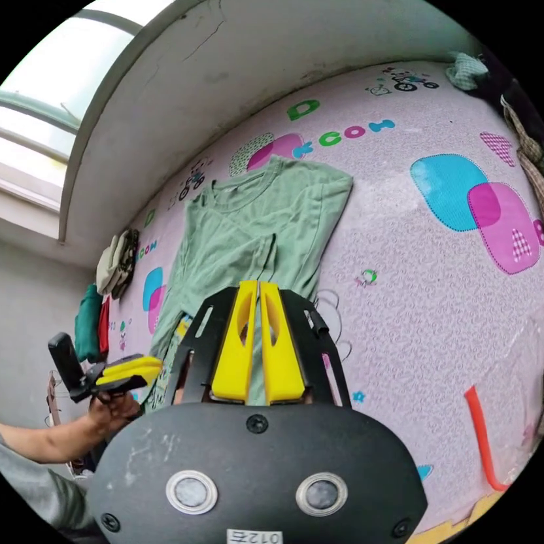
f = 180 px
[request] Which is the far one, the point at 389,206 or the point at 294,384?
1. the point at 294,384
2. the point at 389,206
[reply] 2
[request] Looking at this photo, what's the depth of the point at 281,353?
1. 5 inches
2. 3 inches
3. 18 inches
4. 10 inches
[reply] 2
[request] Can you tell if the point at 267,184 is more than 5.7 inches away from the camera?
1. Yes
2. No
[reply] 1
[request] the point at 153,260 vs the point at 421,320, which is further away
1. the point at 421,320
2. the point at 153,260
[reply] 2
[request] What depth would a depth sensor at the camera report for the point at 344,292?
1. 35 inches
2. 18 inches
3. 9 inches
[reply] 3
